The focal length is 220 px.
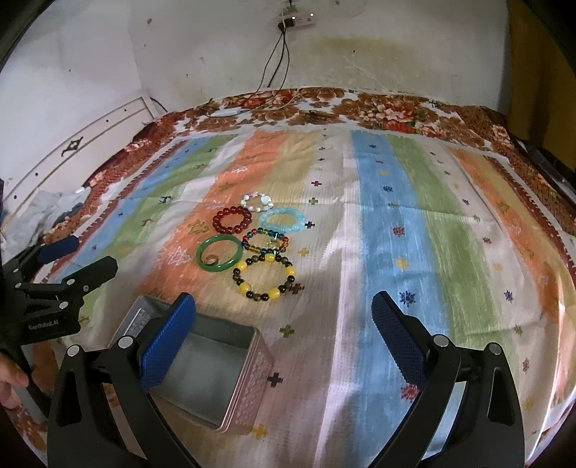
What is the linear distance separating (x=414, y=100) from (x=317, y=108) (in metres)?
0.471

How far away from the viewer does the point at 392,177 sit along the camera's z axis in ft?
1.373

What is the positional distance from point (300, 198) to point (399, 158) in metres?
0.308

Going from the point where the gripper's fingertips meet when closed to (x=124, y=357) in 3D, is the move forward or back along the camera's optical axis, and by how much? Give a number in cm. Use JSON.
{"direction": "back", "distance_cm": 7.7}

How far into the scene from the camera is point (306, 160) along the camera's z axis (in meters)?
0.503

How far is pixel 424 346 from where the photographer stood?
2.42 inches

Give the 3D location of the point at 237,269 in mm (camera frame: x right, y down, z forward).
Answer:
(-66, 44, 287)

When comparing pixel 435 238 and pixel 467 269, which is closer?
pixel 467 269

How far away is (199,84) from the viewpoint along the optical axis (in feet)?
3.067

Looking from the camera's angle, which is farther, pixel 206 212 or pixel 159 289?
pixel 206 212

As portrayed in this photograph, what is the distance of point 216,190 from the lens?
0.453 meters

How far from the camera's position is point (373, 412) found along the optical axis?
0.145m

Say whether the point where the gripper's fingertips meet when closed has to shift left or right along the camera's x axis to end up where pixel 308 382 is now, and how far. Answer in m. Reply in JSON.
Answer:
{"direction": "right", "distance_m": 0.019}

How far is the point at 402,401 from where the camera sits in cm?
14.6

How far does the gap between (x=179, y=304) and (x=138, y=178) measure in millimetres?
692

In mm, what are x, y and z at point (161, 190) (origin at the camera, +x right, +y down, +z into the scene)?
(-317, -113, 486)

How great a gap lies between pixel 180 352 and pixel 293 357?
0.130 m

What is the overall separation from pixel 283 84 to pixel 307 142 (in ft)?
1.885

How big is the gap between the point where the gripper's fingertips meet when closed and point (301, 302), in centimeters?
12.8

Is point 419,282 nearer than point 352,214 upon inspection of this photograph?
Yes

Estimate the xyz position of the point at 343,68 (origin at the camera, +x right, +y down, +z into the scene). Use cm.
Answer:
(26.0, -76.8, 78.1)

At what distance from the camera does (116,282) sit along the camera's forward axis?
11.05 inches

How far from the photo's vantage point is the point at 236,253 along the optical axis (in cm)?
31.2

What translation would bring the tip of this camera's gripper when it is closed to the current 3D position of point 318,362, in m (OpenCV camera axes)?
(0.030, 0.088, 0.061)

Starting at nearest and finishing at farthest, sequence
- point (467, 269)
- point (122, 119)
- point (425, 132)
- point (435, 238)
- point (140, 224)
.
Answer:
point (467, 269)
point (435, 238)
point (140, 224)
point (425, 132)
point (122, 119)

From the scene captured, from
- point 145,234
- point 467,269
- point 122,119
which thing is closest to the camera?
point 467,269

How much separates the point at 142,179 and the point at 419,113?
1.062 m
